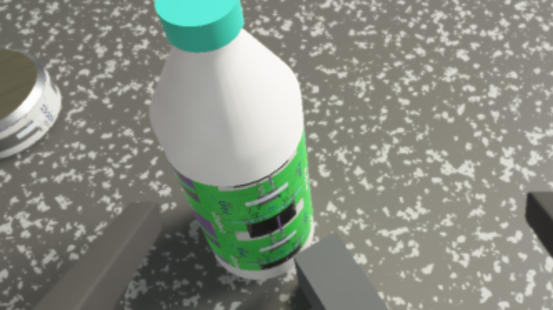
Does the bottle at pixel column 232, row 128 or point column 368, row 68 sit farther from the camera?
Point column 368, row 68
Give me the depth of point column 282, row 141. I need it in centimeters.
23.2 cm
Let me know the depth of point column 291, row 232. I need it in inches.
11.9 in
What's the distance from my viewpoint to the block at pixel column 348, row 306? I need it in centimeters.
27.8 cm
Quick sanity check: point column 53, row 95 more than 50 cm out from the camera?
No
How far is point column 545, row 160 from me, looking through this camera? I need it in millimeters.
361 mm
